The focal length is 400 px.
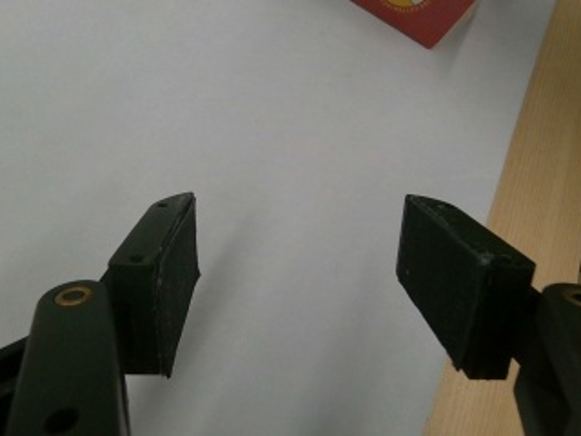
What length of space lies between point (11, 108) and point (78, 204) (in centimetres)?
4.9

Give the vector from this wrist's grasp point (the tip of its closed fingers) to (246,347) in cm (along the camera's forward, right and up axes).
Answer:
(3.6, -1.8, -4.7)

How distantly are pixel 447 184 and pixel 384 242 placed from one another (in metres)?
0.051

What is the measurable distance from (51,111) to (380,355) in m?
0.167

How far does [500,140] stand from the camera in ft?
0.735

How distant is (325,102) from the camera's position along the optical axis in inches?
7.76

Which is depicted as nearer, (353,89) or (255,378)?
(255,378)

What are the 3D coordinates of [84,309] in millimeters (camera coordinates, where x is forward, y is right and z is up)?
(63, -34, -15)

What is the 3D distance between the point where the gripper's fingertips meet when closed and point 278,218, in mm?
57

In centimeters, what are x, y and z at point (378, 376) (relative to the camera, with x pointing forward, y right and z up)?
(16.0, 3.5, -6.3)

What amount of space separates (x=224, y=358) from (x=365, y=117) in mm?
133

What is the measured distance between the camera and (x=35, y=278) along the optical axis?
0.132m

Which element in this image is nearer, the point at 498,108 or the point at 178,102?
the point at 178,102

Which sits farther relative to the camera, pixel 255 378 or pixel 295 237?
pixel 295 237

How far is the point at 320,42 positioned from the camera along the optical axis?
209 mm

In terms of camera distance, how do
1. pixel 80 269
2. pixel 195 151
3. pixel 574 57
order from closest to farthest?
pixel 80 269 < pixel 195 151 < pixel 574 57

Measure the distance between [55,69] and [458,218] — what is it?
6.53 inches

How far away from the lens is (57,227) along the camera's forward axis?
14.0cm

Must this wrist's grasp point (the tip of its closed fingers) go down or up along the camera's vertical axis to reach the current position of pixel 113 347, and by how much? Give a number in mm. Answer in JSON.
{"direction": "down", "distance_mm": 17}

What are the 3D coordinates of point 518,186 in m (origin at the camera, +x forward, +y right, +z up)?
(0.242, 0.134, 0.019)

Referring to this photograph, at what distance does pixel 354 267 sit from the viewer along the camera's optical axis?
173 mm

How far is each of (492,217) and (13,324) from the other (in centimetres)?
23.3

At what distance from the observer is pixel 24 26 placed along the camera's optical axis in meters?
0.162

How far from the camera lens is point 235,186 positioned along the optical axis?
0.550 ft

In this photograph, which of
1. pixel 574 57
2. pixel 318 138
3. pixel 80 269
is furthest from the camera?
pixel 574 57

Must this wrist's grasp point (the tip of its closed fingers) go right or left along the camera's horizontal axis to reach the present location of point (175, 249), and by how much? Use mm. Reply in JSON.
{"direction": "left", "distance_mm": 26}

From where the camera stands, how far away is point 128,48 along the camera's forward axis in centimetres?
17.4
